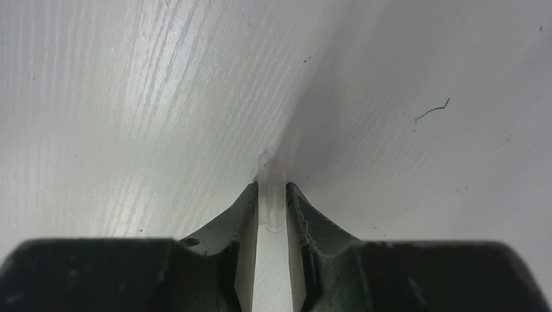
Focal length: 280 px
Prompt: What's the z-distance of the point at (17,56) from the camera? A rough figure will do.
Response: 123 millimetres

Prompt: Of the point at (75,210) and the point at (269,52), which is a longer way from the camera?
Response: The point at (75,210)

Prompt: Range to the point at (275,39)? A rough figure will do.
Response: 118 millimetres

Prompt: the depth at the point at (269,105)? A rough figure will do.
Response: 131 millimetres

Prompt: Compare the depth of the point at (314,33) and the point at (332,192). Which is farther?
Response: The point at (332,192)

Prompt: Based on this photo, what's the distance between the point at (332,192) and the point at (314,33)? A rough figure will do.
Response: 80 millimetres

